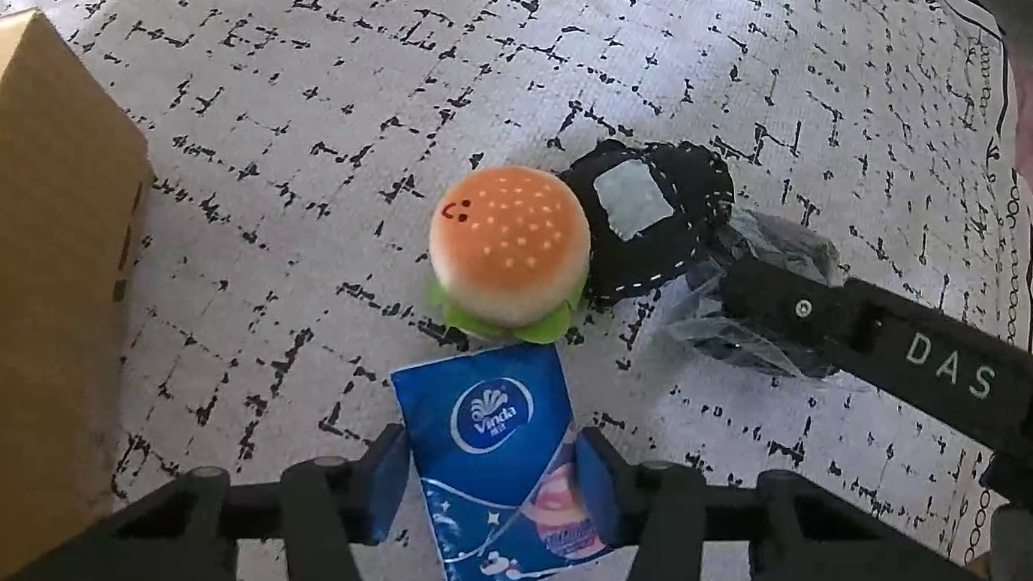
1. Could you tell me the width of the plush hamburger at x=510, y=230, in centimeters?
4.8 centimeters
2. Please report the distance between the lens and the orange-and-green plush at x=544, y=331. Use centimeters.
16.6 centimeters
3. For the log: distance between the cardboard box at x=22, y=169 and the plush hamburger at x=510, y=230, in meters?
0.142 meters
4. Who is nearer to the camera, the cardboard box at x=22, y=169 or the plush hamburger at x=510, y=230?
The cardboard box
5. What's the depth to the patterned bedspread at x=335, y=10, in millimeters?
226 millimeters
